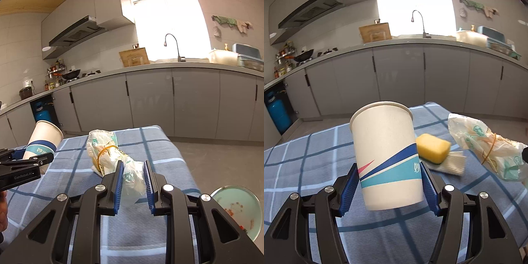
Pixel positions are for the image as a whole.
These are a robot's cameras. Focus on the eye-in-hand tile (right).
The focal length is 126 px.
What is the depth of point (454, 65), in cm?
84.9
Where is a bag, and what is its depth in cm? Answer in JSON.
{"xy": [491, 146], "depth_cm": 11.7}
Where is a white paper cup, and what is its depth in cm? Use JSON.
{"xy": [387, 148], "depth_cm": 9.4}
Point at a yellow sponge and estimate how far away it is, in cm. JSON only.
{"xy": [433, 148], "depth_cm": 21.4}
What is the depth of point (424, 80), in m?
1.000
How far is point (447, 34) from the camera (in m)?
1.048
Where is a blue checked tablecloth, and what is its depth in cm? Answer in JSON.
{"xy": [288, 172], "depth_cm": 25.8}
